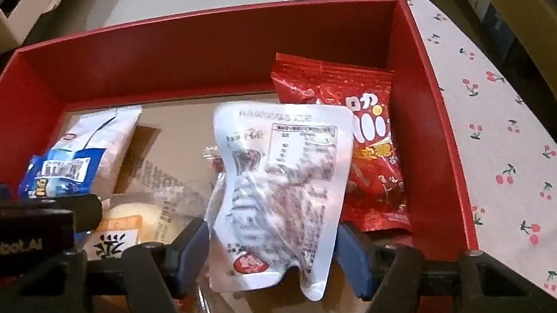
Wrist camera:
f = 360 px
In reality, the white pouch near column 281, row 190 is 4.9 centimeters wide.
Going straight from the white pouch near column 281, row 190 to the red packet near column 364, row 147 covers 7.3 centimeters.
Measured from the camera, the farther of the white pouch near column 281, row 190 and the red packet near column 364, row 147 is the red packet.
